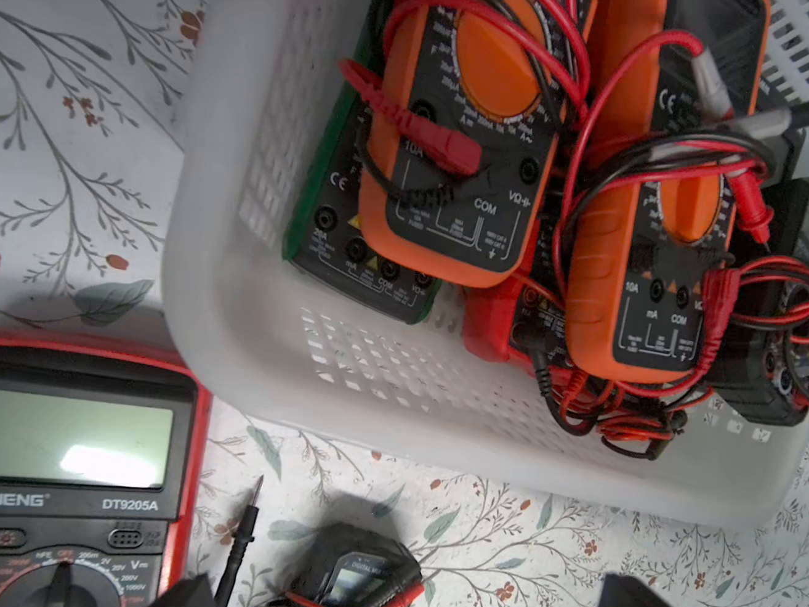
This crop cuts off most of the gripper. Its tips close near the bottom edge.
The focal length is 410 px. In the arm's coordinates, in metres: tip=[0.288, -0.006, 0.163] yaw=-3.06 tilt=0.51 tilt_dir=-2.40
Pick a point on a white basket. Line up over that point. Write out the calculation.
White basket: pixel (313, 362)
Going straight down, the gripper lands at: (291, 417)
Gap right in the picture ≈ -0.005 m (as if seen from straight overhead; perspective puts the point's pixel right of the landing spot)
Gap up in the picture ≈ 0.042 m
Picture right, in the arm's axes = (cos(yaw), sin(yaw)) = (cos(-3.06), sin(-3.06)) = (-0.997, -0.082)
Picture up, in the arm's axes = (-sin(yaw), cos(yaw)) = (0.082, -0.997)
Move = gap right · picture right + gap up · picture up = -0.005 · (-0.997, -0.082) + 0.042 · (0.082, -0.997) = (0.008, -0.041) m
Goal = tip + move = (0.288, -0.006) + (0.008, -0.041) = (0.296, -0.047) m
Distance to move = √(0.008² + (-0.041)²) = 0.042 m
Lined up before moving (within 0.02 m)? 0.042 ≥ 0.02, so no
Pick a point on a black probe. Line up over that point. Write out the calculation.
Black probe: pixel (243, 535)
Going straight down, the gripper lands at: (291, 417)
Gap right in the picture ≈ -0.028 m
Gap up in the picture ≈ -0.054 m
Picture right, in the arm's axes = (cos(yaw), sin(yaw)) = (cos(-3.06), sin(-3.06)) = (-0.997, -0.082)
Picture up, in the arm's axes = (-sin(yaw), cos(yaw)) = (0.082, -0.997)
Move = gap right · picture right + gap up · picture up = -0.028 · (-0.997, -0.082) + (-0.054) · (0.082, -0.997) = (0.023, 0.056) m
Goal = tip + move = (0.288, -0.006) + (0.023, 0.056) = (0.311, 0.050) m
Distance to move = √(0.023² + 0.056²) = 0.061 m
Lined up before moving (within 0.02 m)? 0.061 ≥ 0.02, so no
